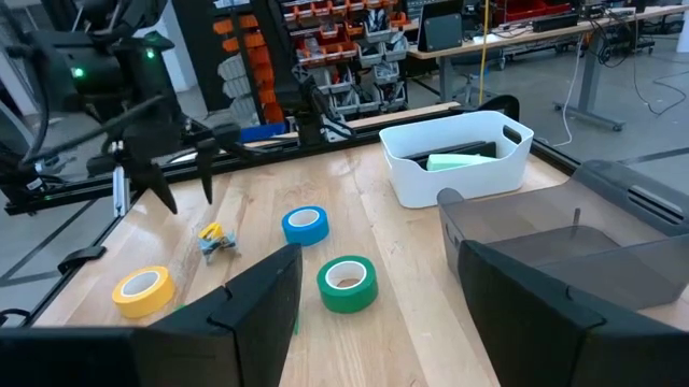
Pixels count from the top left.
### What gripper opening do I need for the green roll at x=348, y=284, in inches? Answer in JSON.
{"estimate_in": 2.3}

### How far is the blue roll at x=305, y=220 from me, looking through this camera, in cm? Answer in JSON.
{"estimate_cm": 47.6}

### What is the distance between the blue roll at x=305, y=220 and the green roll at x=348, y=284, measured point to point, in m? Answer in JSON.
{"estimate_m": 0.146}

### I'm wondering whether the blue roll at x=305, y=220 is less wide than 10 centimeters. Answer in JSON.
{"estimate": true}

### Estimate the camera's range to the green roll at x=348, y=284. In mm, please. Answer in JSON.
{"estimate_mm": 355}

